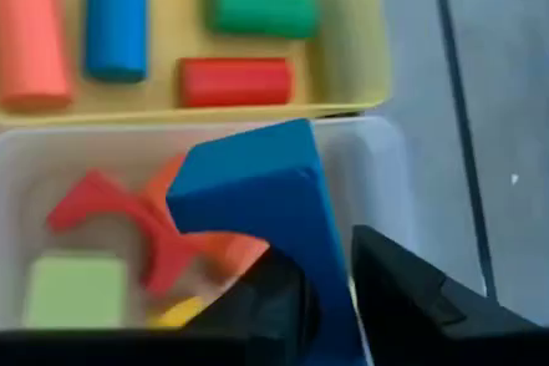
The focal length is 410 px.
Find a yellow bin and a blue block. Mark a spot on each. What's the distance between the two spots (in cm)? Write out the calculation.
Yellow bin: at (341, 61), depth ≈ 23.7 cm
Blue block: at (115, 52), depth ≈ 18.7 cm
Difference across the image ≈ 11.2 cm
Depth difference = 23.7 - 18.7 = 5.0 cm
Total distance = √(difference across the image² + depth difference²) = √(11.2² + 5.0²) = 12.3 cm
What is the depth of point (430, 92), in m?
1.60
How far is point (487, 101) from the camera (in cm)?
176.1
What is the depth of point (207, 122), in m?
0.17
